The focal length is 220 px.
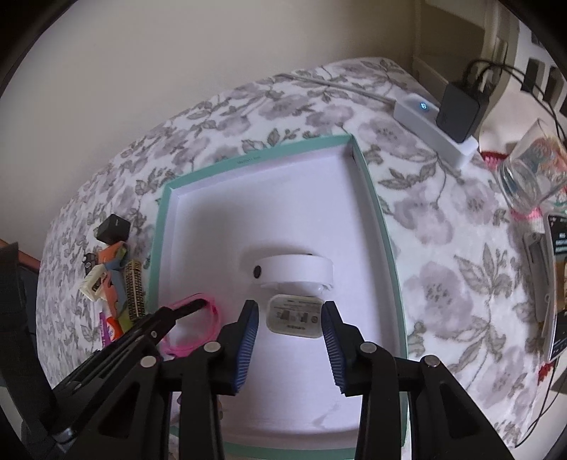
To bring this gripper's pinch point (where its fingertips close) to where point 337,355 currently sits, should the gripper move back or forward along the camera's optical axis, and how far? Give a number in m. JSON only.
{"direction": "back", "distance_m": 0.051}

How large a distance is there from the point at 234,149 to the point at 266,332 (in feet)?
0.761

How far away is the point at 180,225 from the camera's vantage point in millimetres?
245

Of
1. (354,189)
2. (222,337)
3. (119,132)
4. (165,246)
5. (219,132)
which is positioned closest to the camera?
(222,337)

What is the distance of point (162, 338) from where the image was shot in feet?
0.447

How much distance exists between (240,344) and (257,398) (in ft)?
0.419

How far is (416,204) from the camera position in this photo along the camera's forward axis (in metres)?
0.188

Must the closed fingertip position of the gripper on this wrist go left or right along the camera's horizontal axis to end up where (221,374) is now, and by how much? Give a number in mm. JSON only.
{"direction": "left", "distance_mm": 25}

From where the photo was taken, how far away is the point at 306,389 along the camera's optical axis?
15.9 cm

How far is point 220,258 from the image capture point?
21.6 cm

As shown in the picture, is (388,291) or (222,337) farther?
(388,291)

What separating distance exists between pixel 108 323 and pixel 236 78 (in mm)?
475

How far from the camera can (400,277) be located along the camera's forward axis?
0.172 meters

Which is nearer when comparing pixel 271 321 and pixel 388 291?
pixel 271 321

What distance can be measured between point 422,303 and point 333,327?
0.385 ft

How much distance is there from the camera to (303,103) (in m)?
0.271

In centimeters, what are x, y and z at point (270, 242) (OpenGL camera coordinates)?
(-1.6, 0.6, -20.8)

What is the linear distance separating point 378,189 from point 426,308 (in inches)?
4.88

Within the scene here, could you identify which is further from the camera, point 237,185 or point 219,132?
point 219,132

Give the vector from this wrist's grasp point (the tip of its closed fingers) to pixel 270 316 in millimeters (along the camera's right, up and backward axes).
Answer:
(-13, -10, -15)

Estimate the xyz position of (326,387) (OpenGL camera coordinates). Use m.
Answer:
(0.032, -0.117, -0.155)

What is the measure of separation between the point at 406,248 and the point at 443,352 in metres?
0.103

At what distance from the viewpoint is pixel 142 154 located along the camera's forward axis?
1.118 ft

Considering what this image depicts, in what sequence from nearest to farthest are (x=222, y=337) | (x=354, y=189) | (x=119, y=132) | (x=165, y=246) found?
(x=222, y=337)
(x=354, y=189)
(x=165, y=246)
(x=119, y=132)

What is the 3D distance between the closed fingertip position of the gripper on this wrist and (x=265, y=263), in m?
0.042

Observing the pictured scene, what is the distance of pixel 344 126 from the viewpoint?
239mm

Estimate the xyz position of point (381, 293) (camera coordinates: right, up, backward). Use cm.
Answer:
(7.9, -3.8, -17.0)
